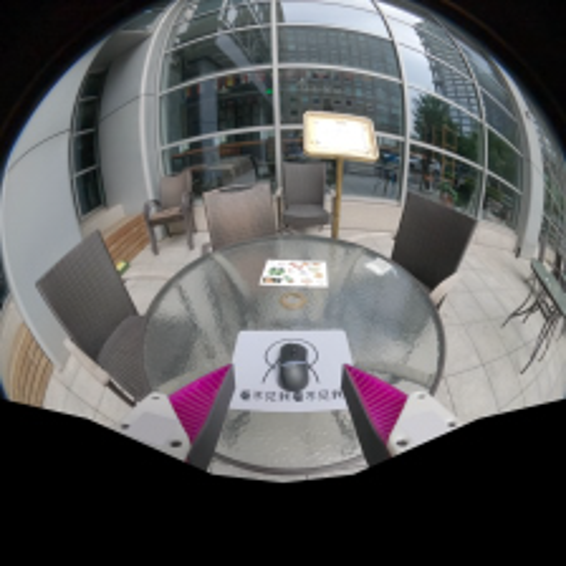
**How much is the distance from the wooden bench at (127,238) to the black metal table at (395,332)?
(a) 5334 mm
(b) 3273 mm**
b

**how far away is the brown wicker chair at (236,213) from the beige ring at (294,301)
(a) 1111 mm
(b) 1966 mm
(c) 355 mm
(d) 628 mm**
a

